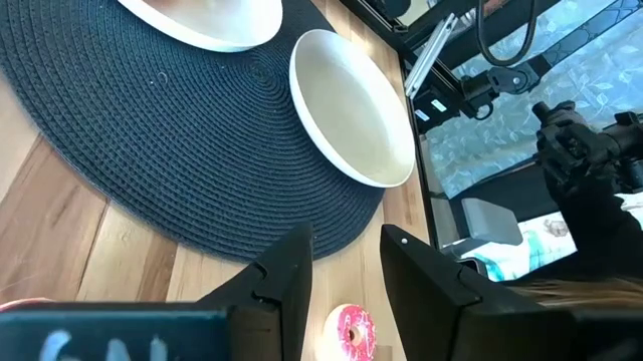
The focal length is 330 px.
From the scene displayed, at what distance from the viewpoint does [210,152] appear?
9.85 inches

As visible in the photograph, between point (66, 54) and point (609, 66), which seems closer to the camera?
point (66, 54)

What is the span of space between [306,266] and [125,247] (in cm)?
15.6

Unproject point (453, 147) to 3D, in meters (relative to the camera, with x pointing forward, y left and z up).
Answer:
(2.470, -0.987, 0.274)

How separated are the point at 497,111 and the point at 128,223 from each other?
2508mm

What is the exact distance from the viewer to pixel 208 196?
234mm

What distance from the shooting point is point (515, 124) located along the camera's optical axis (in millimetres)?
2155

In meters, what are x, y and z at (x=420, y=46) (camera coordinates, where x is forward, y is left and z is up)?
(0.600, -0.179, 0.255)

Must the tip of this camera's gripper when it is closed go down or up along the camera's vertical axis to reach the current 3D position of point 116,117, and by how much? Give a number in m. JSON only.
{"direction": "up", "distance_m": 0.062}

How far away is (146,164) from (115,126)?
0.03 m

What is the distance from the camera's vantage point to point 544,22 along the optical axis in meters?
1.90

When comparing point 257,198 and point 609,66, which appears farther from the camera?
point 609,66

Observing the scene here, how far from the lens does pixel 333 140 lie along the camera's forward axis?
0.35 meters

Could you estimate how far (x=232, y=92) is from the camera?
28.9cm

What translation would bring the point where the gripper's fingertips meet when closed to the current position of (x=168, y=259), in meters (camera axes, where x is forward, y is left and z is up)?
(0.094, 0.108, -0.028)

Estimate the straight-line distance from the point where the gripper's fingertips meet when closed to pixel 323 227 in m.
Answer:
0.20

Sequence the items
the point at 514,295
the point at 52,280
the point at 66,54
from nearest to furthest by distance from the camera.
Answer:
the point at 514,295 → the point at 52,280 → the point at 66,54

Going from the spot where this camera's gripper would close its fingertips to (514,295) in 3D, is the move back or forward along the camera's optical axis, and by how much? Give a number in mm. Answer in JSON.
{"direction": "back", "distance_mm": 46}

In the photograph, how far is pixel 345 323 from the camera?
258mm

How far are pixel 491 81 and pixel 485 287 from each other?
760 mm

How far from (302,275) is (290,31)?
37.5 cm

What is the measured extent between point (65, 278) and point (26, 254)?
0.02 meters

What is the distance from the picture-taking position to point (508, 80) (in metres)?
0.69

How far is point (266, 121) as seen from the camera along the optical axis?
0.30m

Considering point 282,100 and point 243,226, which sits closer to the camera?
point 243,226

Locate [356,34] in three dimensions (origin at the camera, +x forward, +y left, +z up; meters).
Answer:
(0.523, -0.052, 0.241)

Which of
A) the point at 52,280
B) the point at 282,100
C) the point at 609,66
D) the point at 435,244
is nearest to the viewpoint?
the point at 52,280
